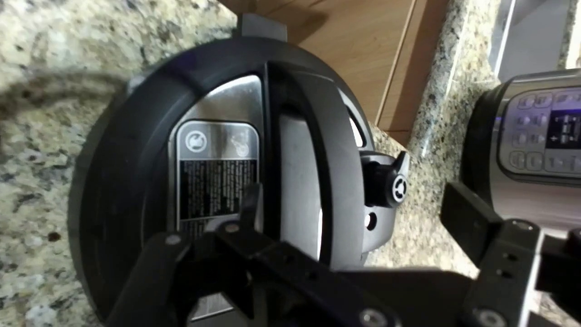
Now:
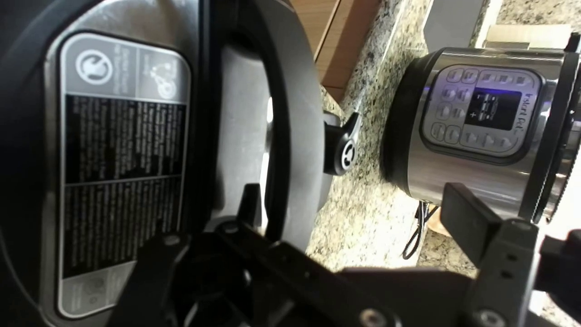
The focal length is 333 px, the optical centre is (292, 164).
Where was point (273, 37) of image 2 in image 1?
[311, 103]
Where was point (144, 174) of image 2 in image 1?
[229, 212]
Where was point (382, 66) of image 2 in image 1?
[446, 105]
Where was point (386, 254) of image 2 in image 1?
hidden
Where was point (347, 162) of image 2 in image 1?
[399, 195]
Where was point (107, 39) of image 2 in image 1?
[203, 122]
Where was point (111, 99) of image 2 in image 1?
[206, 160]
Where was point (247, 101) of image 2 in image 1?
[301, 151]
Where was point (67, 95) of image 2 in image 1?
[180, 161]
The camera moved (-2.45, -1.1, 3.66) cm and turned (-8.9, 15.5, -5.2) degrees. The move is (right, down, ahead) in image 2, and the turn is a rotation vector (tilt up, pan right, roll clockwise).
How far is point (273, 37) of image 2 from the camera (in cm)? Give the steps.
Match in image 1: (311, 103)
Lens distortion: small
Without the rotation = (311, 103) rotated by (8.9, -15.5, 5.2) degrees = (227, 43)
Disparity in x = 227 − 273 = -46 px
Pixels from centre = 227 − 292 = -65 px
Depth = (focal length × move right − pixels from centre × move ahead) / disparity = (333 × (-2.45) − (-65) × 3.66) / (-46) = (-815.85 − (-237.9)) / (-46) = -577.95 / (-46) = 12.6 cm
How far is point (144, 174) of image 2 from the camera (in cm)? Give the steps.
Match in image 1: (229, 212)
Lens distortion: small
Without the rotation = (229, 212) rotated by (8.9, -15.5, 5.2) degrees = (127, 151)
Disparity in y = 151 − 174 = -23 px
Pixels from centre = 151 − 164 = -13 px
Depth = (focal length × move down − pixels from centre × move ahead) / disparity = (333 × (-1.1) − (-13) × 3.66) / (-23) = (-366.3 − (-47.58)) / (-23) = -318.72 / (-23) = 13.9 cm
